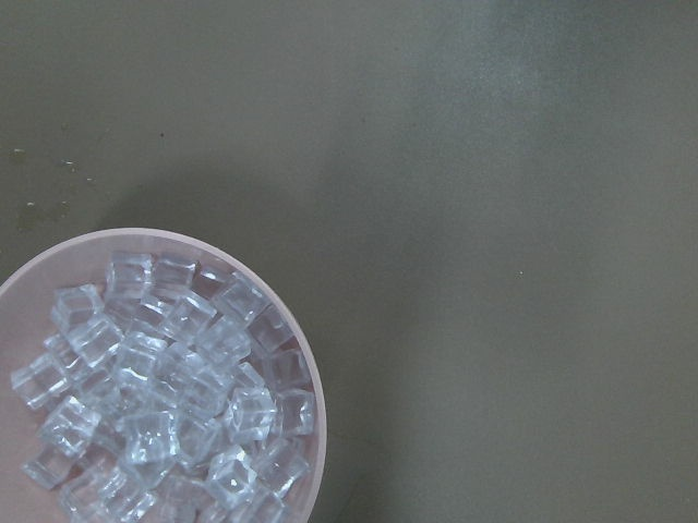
The scene depth at the spot at (483, 434) is 33.0 cm.
The Euclidean distance from the spot at (370, 477) to the spot at (156, 36) measures 34.3 cm.
The estimated distance from the spot at (107, 214) to the spot at (554, 386) is 32.9 cm.
The spot at (554, 386) has a depth from the camera of 32.7 cm.
The camera sees the spot at (370, 477) at a depth of 33.7 cm.
A straight line from the spot at (483, 434) to the spot at (255, 27) would be 31.8 cm long.
